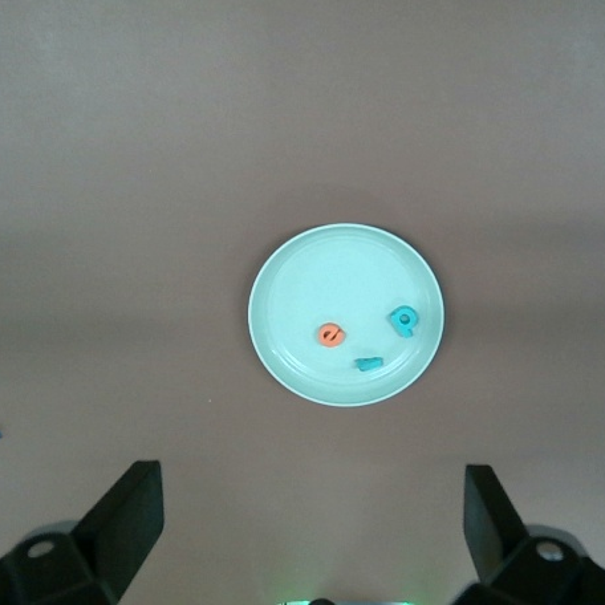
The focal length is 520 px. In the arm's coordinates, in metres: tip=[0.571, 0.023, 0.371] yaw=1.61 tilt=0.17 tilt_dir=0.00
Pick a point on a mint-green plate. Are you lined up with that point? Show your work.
Mint-green plate: pixel (341, 273)
Where the gripper would land: (339, 246)
Gap right in the image: about 0.002 m
Gap up in the image: about -0.029 m
Image right, in the arm's axes = (cos(yaw), sin(yaw)) = (cos(1.61), sin(1.61)) = (-0.039, 0.999)
Image up, in the arm's axes = (-sin(yaw), cos(yaw)) = (-0.999, -0.039)
Move = gap right * image right + gap up * image up = 0.002 * (-0.039, 0.999) + (-0.029) * (-0.999, -0.039) = (0.029, 0.003) m
Goal = tip + move = (0.571, 0.023) + (0.029, 0.003) = (0.600, 0.026) m
Length of the move = sqrt(0.029^2 + 0.003^2) = 0.029 m
Lined up (within 0.02 m)? 0.029 >= 0.02, so no
